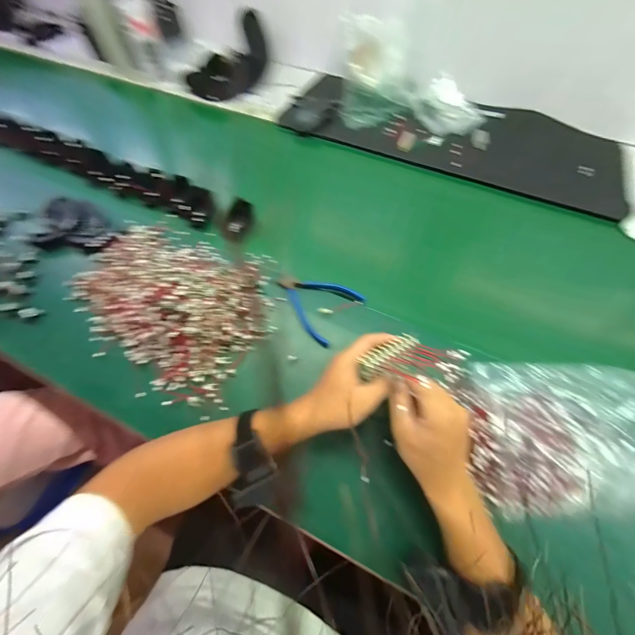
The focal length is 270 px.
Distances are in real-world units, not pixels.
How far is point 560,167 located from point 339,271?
671 mm

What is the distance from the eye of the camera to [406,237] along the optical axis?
3.152 feet

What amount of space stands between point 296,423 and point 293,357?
10.2 cm

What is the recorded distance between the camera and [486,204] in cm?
83.4

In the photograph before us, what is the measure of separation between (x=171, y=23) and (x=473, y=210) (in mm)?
1110

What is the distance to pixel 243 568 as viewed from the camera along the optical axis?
43.8cm

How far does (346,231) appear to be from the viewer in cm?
97.8

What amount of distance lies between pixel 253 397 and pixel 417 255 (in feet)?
2.617

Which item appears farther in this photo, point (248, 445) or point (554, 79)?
point (554, 79)

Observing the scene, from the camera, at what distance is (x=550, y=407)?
349 mm

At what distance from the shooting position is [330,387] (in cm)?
30.8

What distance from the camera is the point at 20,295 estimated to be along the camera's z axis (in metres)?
0.445

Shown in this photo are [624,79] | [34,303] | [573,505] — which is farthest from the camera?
[624,79]

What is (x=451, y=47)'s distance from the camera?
752 millimetres

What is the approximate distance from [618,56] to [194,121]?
1089mm

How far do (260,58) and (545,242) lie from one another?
0.961 m

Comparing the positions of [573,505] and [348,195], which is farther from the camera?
[348,195]

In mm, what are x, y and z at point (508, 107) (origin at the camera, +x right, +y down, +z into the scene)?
(537, -588, 768)

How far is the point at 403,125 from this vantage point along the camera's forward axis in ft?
2.235

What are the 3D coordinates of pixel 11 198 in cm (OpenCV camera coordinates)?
(-84.0, -32.5, 75.0)

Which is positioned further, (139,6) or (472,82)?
(472,82)

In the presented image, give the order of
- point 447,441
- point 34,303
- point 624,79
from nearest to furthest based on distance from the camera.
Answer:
point 447,441 < point 34,303 < point 624,79

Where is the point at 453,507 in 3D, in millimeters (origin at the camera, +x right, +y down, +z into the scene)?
(126, 175, 253)
